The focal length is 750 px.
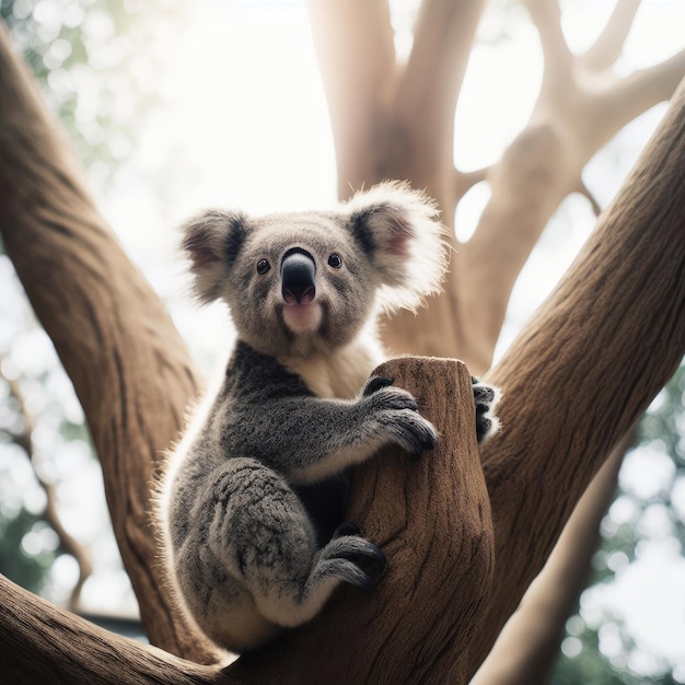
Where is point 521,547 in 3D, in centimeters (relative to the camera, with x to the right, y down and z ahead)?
(64, 73, 267)

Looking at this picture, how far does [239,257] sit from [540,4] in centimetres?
312

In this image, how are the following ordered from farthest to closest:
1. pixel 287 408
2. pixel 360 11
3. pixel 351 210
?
pixel 360 11 → pixel 351 210 → pixel 287 408

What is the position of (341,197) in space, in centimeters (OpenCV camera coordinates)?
(0, -86, 442)

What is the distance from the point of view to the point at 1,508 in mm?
6281

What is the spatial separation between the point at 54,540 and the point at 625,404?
17.2ft

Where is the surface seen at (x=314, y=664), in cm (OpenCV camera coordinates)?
(-8, 89, 206)

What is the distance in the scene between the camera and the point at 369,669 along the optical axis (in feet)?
6.49

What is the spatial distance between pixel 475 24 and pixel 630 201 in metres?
2.04

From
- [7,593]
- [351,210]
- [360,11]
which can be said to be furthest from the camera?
[360,11]

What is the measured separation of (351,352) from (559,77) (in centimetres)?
296

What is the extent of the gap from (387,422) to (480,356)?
226 centimetres

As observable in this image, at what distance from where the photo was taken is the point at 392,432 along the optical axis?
81.0 inches

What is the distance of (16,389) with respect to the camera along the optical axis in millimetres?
6668

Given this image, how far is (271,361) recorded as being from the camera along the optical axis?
2670mm

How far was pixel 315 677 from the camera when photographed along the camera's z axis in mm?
2051

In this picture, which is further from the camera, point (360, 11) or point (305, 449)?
point (360, 11)

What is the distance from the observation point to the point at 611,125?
15.7 feet

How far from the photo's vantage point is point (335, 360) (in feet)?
9.22

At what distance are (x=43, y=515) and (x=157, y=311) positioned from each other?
3.23 m

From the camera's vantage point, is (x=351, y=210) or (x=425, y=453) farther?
(x=351, y=210)

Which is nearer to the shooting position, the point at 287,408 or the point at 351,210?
the point at 287,408

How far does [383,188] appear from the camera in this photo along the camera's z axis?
3.16 meters
